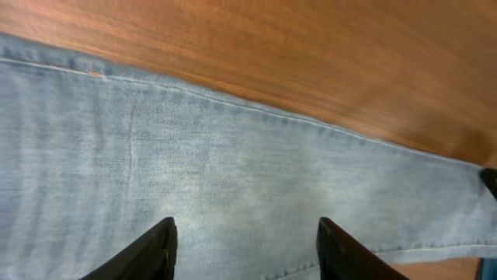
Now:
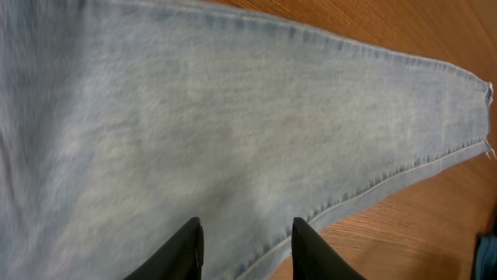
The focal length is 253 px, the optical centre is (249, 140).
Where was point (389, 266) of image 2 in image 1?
hidden
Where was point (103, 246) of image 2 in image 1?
[61, 243]
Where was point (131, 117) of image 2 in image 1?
[71, 152]
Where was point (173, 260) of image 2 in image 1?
on the gripper
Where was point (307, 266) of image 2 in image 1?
on the gripper
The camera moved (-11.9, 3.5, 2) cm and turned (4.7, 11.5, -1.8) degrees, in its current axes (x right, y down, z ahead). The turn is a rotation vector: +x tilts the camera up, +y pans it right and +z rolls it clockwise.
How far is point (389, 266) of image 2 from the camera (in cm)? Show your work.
In image 1: hidden, so can't triangulate
Depth by eye ≈ 32.1 cm
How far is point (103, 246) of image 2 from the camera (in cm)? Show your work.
In image 1: (61, 243)
Lens distortion: small
With the camera's turn undone = (61, 243) rotated by (-4.7, -11.5, 1.8) degrees = (-49, 285)
Parallax in x = -49 − 103 = -152 px
Pixels from centre = -49 − 249 = -298 px
Depth = (focal length × move right − pixels from centre × move ahead) / parallax = (253 × (-11.9) − (-298) × 2) / (-152) = (-3010.7 − (-596)) / (-152) = -2414.7 / (-152) = 15.9 cm
